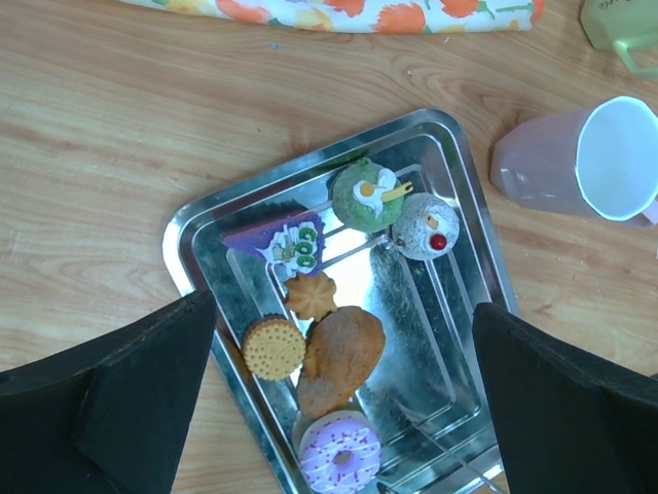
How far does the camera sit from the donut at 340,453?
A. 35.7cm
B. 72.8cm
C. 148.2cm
A

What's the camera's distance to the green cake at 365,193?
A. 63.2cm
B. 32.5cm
B

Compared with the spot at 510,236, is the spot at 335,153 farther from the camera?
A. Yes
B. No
B

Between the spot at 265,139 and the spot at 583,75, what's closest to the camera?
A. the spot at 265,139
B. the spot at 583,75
A

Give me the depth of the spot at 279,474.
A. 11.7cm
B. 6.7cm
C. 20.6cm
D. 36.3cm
D

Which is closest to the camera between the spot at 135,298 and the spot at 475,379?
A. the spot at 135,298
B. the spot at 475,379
A

